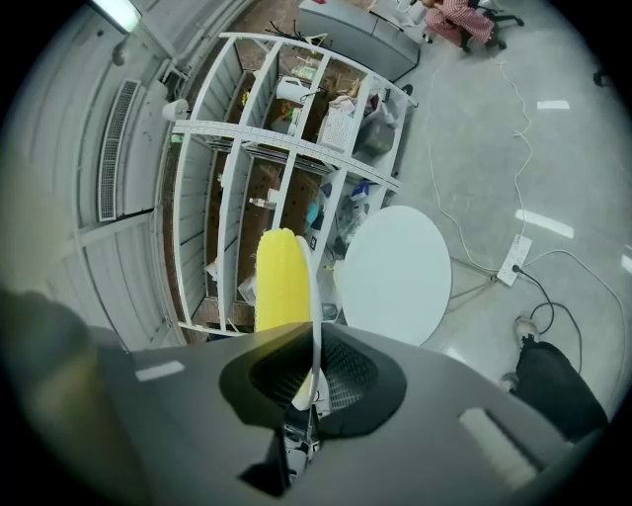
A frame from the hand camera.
What's the z-distance of pixel (440,266) from the camera, in metres? -> 0.27 m.
From the camera, how far is pixel (322,168), in metres? -> 1.52 m.
Pixel (322,168) is how far from pixel (450,303), in metres? -> 1.65 m.
Kindly provide the distance between pixel (219,329) and pixel (248,194). Give it in metres. -> 1.58 m.
Need the farther of pixel (248,194) and pixel (450,303) from the camera. -> Pixel (248,194).
Could you estimate how far pixel (447,232) is from the camera, in metres? -> 0.76 m.
Depth reading at pixel (212,181), in metres? -> 1.34 m.
